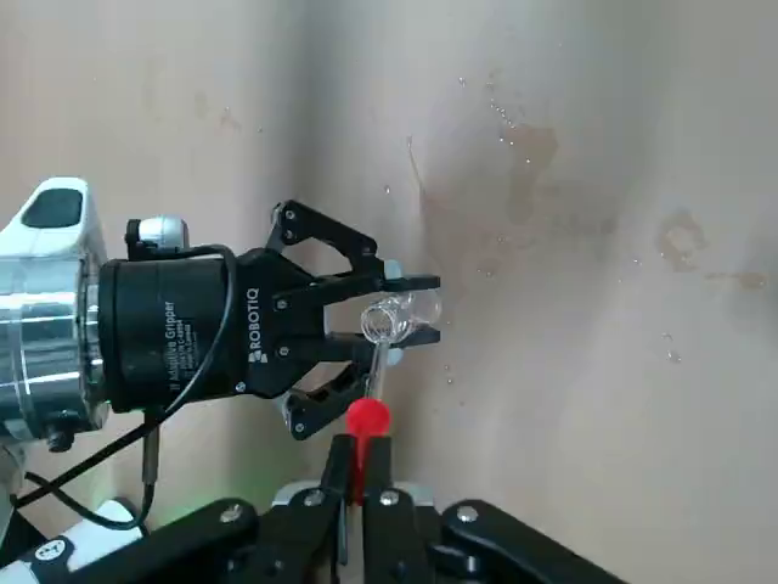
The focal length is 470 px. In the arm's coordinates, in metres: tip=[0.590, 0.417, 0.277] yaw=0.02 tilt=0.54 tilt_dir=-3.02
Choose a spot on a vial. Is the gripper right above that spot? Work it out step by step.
Vial: at (383, 323)
Where the gripper would land: (552, 310)
Error right in the image ≈ -0.054 m
Error up in the image ≈ 0.020 m (measured in the arm's xy plane; from this camera angle, the point appears below the landing spot)
Image right, in the arm's axes = (cos(yaw), sin(yaw)) = (cos(0.02), sin(0.02)) = (1.000, 0.020)
Image up, in the arm's axes = (-sin(yaw), cos(yaw)) = (-0.020, 1.000)
Move = error right × image right + error up × image up = -0.054 × (1.000, 0.020) + 0.020 × (-0.020, 1.000) = (-0.054, 0.019) m
Goal = tip + move = (0.590, 0.417) + (-0.054, 0.019) = (0.536, 0.436) m
Length of the move = √((-0.054)² + 0.019²) = 0.057 m
Lined up (within 0.02 m)? 0.057 ≥ 0.02, so no
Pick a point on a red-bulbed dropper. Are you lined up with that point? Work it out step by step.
Red-bulbed dropper: at (368, 415)
Where the gripper would land: (552, 310)
Error right in the image ≈ -0.007 m
Error up in the image ≈ 0.009 m (measured in the arm's xy plane; from this camera angle, the point appears below the landing spot)
Image right, in the arm's axes = (cos(yaw), sin(yaw)) = (cos(0.02), sin(0.02)) = (1.000, 0.020)
Image up, in the arm's axes = (-sin(yaw), cos(yaw)) = (-0.020, 1.000)
Move = error right × image right + error up × image up = -0.007 × (1.000, 0.020) + 0.009 × (-0.020, 1.000) = (-0.007, 0.009) m
Goal = tip + move = (0.590, 0.417) + (-0.007, 0.009) = (0.583, 0.426) m
Length of the move = √((-0.007)² + 0.009²) = 0.011 m
Lined up (within 0.02 m)? 0.011 < 0.02, so yes
